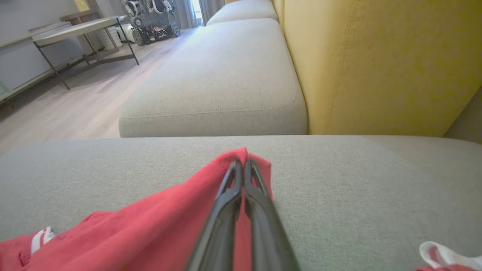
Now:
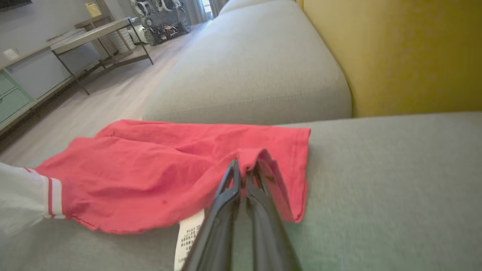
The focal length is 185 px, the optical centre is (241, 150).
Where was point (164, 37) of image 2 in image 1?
[152, 38]
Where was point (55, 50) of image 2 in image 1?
[37, 42]
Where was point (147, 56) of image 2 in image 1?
[132, 56]
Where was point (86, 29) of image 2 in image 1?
[72, 23]
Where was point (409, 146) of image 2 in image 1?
[324, 160]
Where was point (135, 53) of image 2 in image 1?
[121, 52]
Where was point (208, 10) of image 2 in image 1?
[199, 17]
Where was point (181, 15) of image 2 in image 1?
[172, 19]
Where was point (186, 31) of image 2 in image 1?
[175, 34]
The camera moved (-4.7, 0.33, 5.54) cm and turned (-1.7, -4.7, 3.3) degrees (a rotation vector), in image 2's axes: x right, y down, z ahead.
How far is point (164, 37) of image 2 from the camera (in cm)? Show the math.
Match in image 1: (152, 38)
Lens distortion: small
With the camera's turn undone = (152, 38) rotated by (1.7, 4.7, -3.3) degrees = (162, 39)
Shift in x = 162 − 164 = -2 px, too small to triangulate
Depth by eye ≈ 271.1 cm
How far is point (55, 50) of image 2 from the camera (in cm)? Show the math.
Match in image 1: (37, 42)
Lens distortion: too large to triangulate
Depth by eye ≈ 152.4 cm
